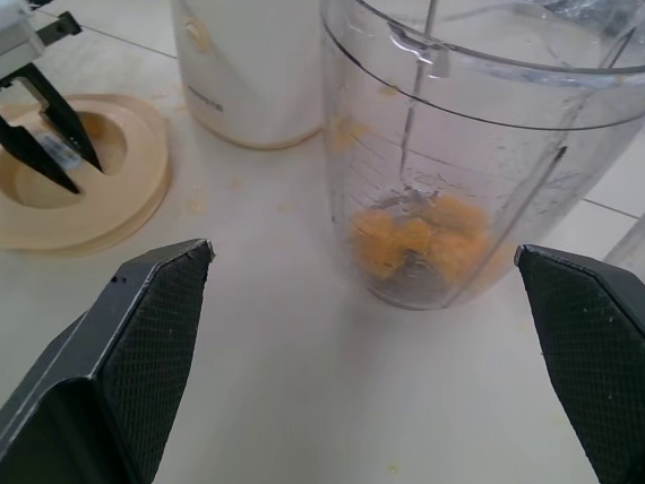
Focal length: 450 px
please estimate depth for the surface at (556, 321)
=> Roughly 84 mm
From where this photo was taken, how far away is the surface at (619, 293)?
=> Roughly 70 mm
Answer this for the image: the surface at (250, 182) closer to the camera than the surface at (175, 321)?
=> No
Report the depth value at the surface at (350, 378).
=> Roughly 244 mm
